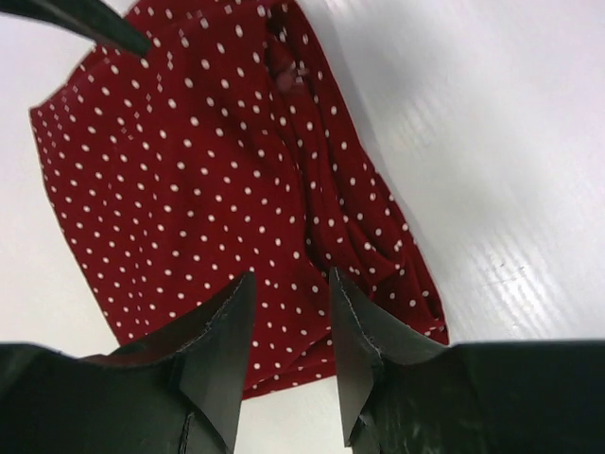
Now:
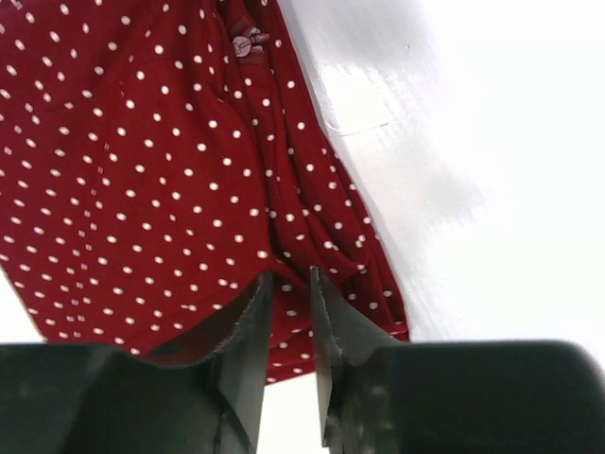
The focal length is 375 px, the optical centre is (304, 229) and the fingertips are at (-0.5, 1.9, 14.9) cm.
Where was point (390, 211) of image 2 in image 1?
[427, 220]
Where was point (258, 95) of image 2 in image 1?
[302, 120]
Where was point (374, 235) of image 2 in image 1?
[412, 240]
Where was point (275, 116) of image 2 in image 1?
[318, 138]
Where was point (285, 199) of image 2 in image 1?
[327, 207]
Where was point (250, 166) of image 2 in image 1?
[292, 182]
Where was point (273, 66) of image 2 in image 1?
[316, 95]
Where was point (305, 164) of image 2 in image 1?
[348, 178]
